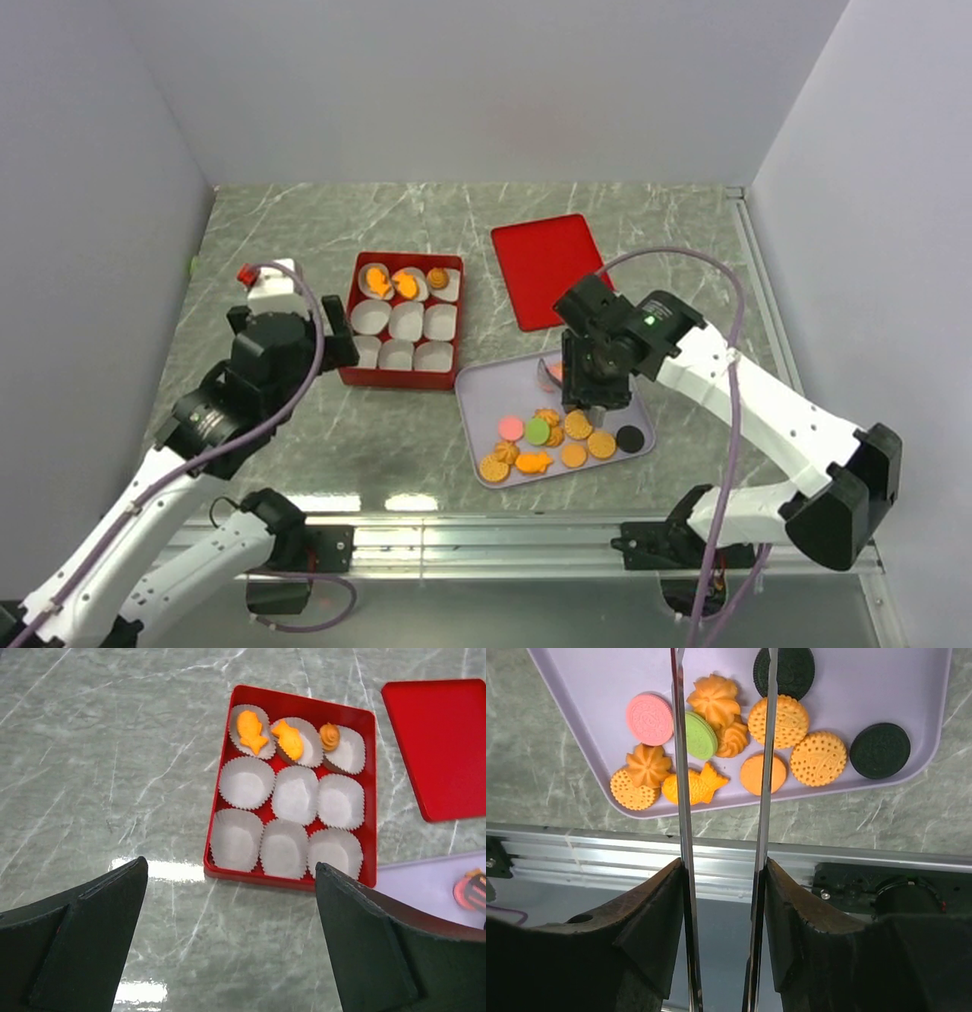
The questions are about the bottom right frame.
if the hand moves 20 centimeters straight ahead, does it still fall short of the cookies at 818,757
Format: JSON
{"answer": false}
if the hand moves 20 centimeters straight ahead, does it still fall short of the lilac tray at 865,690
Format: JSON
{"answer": false}
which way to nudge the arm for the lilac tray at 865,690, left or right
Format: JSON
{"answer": "right"}
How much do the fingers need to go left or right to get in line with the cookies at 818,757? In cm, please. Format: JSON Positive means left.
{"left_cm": -7.6}
